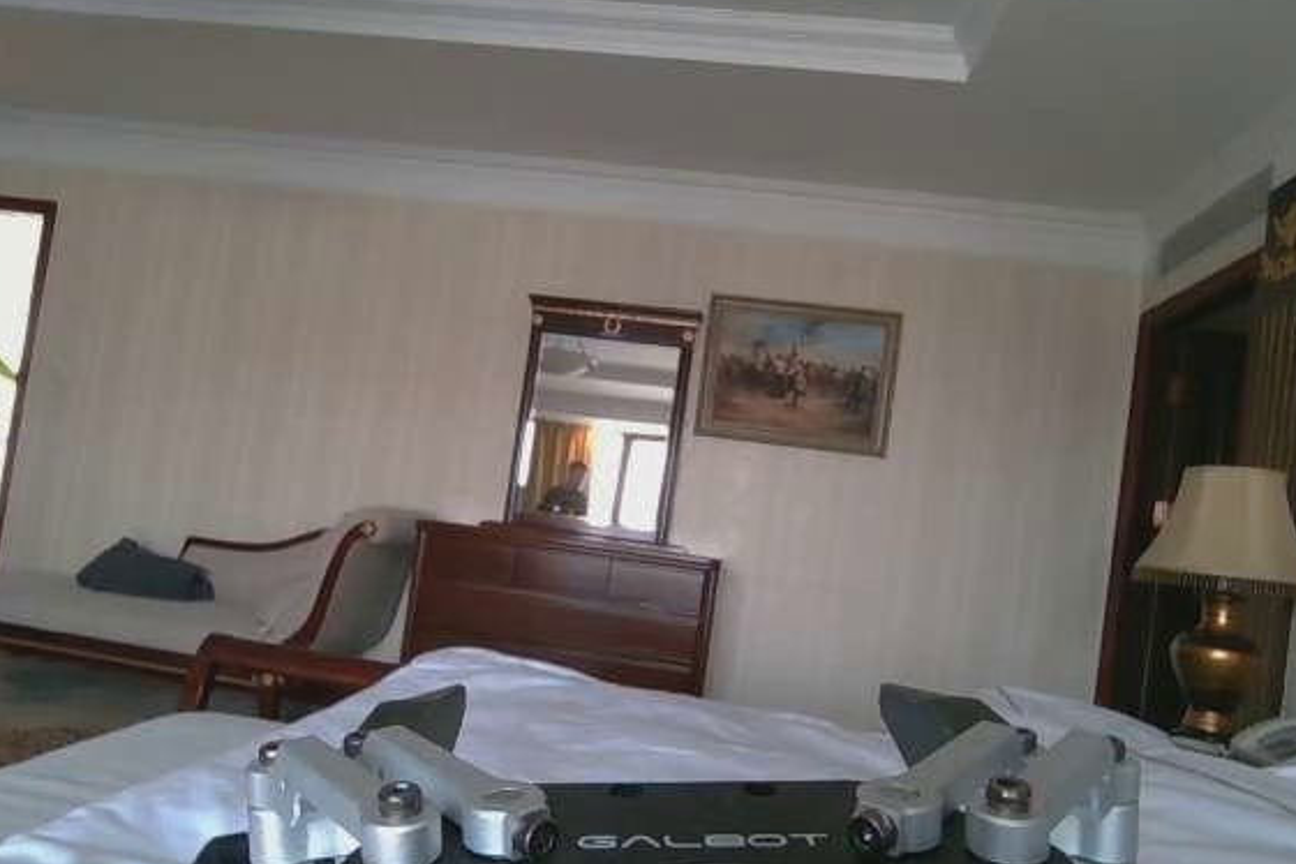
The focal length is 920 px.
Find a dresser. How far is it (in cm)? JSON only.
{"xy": [617, 611], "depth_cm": 325.5}
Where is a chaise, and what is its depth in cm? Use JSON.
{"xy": [322, 587], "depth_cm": 311.3}
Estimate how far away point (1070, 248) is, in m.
3.557
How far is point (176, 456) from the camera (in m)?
3.905
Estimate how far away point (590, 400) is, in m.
3.714
